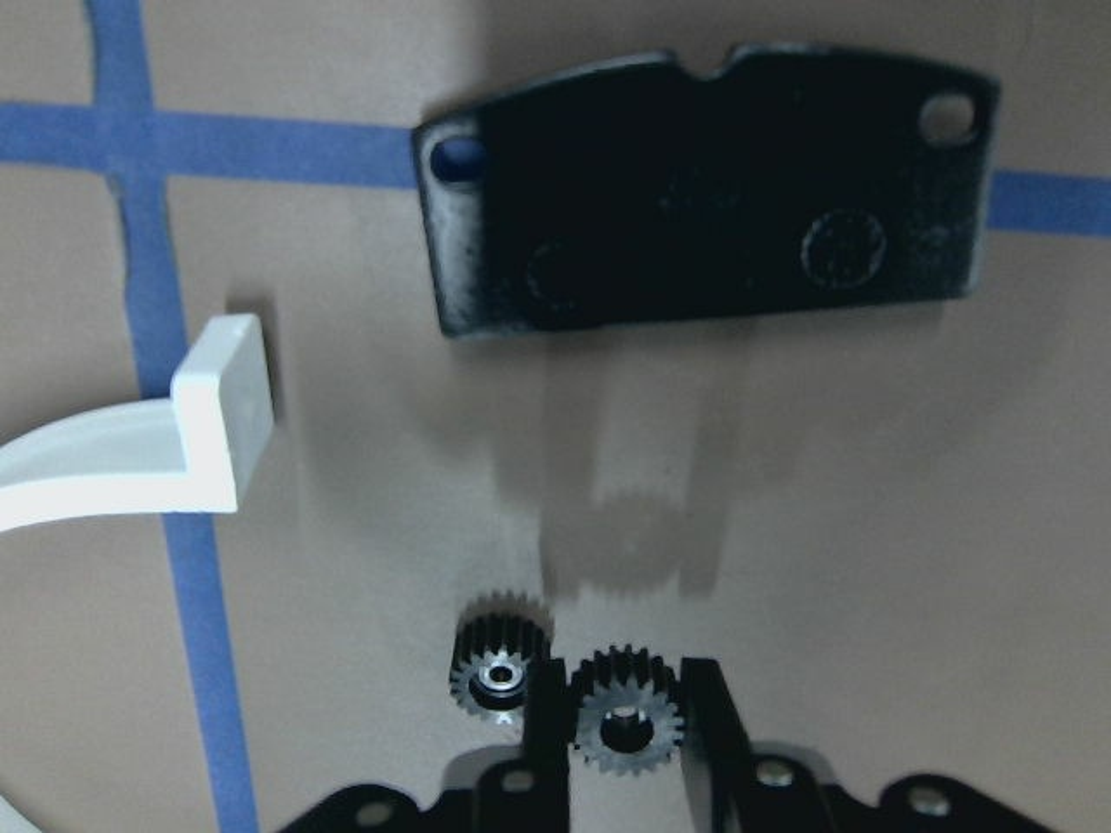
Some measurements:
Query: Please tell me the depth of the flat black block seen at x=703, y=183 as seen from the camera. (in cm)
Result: Maybe 12.5 centimetres.
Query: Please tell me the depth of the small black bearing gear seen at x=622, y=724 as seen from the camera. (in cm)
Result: Maybe 14.7 centimetres.
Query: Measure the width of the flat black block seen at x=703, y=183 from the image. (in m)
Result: About 0.037 metres across.
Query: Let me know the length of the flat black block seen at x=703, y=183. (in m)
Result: Around 0.089 metres, longest side.
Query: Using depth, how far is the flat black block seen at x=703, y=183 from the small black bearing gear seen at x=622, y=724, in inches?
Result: Best guess: 3.8 inches.
